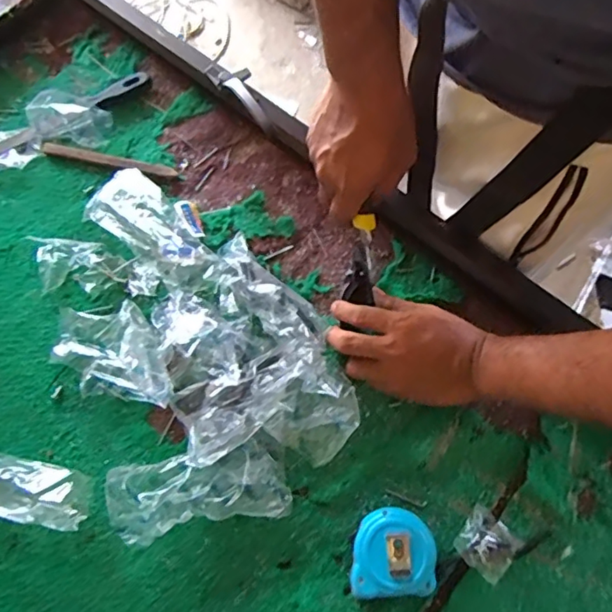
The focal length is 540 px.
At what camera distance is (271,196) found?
1.959ft

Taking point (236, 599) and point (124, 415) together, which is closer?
point (236, 599)

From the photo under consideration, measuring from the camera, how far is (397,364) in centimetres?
49.4

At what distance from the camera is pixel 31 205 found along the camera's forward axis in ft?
1.952

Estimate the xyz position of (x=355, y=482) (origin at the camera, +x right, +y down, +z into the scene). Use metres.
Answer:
(0.044, 0.159, 0.485)

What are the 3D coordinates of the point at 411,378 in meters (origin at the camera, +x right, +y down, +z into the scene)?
(0.097, 0.067, 0.497)

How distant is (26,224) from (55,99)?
0.461ft

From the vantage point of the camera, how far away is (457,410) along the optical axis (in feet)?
1.641

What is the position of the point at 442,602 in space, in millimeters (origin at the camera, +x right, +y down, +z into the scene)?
(115, 251, 457)

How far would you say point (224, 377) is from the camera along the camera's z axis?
486 mm

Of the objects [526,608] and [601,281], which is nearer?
[526,608]

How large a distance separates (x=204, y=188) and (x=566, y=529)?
490 mm

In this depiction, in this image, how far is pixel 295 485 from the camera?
1.589ft

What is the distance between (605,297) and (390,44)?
107.6cm

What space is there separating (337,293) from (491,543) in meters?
0.266

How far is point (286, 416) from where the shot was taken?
1.616ft

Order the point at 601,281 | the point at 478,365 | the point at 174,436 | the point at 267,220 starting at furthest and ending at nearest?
the point at 601,281 → the point at 267,220 → the point at 174,436 → the point at 478,365

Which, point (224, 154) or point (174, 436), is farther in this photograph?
point (224, 154)

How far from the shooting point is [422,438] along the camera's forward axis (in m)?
0.495

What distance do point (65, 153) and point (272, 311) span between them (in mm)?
317

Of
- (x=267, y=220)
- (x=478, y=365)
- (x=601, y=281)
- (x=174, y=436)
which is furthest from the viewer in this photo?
(x=601, y=281)

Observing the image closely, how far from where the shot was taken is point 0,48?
2.148ft

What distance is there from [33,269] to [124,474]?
0.249m
